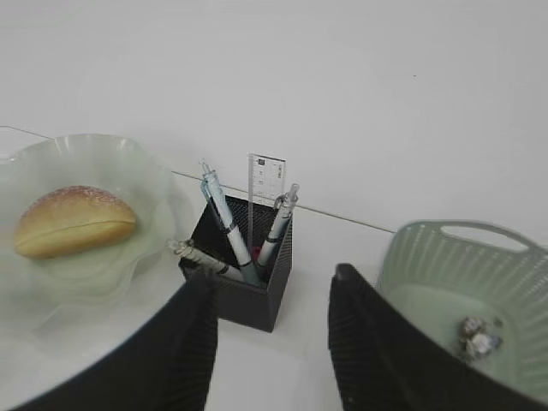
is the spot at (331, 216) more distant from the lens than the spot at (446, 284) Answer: yes
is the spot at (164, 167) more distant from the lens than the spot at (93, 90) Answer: no
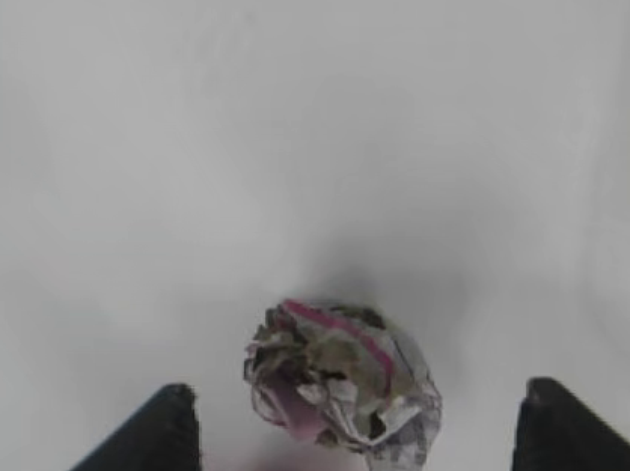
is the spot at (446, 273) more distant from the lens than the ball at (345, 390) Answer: yes
